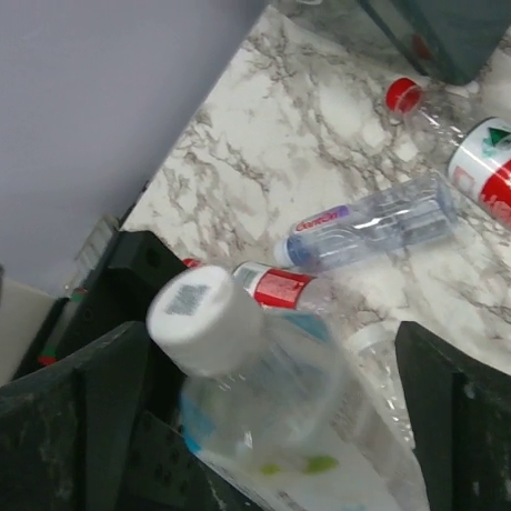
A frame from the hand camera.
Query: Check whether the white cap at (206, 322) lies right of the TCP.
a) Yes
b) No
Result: b
